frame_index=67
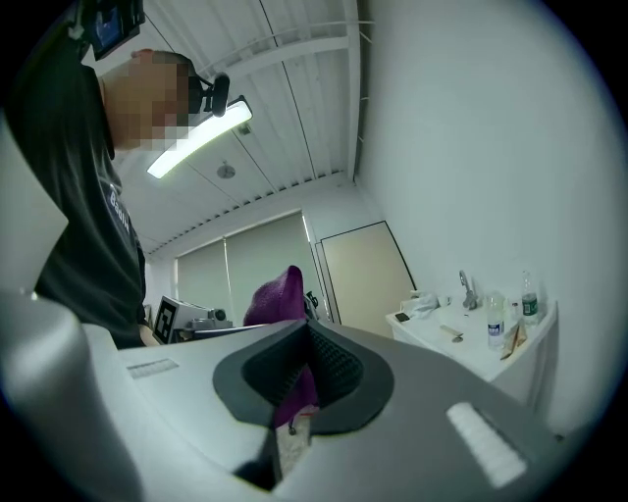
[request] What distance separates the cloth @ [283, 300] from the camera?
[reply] Maybe 0.15 metres.
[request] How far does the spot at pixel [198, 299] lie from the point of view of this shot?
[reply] The depth is 2.67 metres.
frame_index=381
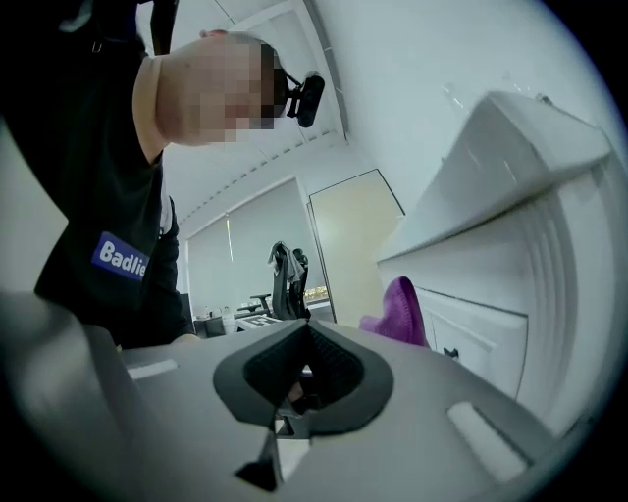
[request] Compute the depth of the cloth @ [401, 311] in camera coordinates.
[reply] It's about 0.12 metres away.
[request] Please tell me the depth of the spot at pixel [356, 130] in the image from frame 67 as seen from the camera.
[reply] It's 1.43 metres away.
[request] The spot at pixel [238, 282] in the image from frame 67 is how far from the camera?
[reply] Close to 2.61 metres.
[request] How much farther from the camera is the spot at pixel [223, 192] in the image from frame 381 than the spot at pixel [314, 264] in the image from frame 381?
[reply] Around 0.53 metres deeper.
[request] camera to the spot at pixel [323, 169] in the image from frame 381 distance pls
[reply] The depth is 2.22 metres.
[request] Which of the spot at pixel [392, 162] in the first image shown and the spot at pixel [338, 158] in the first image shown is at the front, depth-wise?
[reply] Closer: the spot at pixel [392, 162] in the first image shown
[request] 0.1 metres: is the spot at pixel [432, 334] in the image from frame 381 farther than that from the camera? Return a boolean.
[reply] True
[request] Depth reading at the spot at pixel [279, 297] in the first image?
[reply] Its depth is about 0.15 metres.
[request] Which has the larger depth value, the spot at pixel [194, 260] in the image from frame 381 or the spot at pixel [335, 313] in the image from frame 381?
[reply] The spot at pixel [194, 260] in the image from frame 381 is deeper.
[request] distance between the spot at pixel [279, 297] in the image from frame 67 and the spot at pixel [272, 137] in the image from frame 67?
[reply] Around 1.98 metres, point to point.
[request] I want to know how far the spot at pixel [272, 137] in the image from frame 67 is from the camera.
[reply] Around 1.51 metres.
